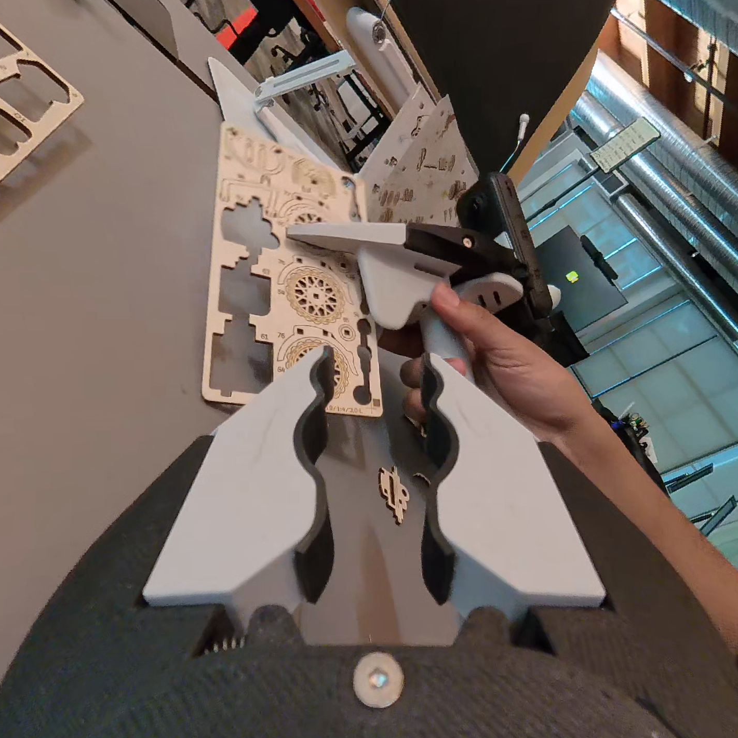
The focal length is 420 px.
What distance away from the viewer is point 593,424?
9.48 inches

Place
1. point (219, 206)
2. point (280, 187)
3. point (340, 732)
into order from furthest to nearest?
point (280, 187)
point (219, 206)
point (340, 732)

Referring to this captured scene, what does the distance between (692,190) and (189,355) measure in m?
6.062

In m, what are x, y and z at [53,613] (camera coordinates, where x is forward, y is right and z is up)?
(0.060, -0.046, -0.036)

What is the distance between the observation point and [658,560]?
65 mm

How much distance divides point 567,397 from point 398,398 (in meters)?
0.153

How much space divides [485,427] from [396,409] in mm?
244

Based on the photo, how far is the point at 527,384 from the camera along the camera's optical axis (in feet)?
0.784

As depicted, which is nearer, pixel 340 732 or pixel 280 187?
pixel 340 732

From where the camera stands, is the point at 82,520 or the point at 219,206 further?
the point at 219,206

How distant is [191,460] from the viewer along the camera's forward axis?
0.290 feet

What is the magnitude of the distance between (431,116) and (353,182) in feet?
0.401

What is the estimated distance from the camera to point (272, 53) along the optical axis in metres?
4.379

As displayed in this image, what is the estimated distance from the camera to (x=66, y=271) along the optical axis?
16.7cm

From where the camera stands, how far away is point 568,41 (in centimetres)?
44.2

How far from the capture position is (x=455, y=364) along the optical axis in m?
0.249

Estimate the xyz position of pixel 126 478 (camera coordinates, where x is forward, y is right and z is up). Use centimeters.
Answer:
(13.8, -7.8, -3.6)
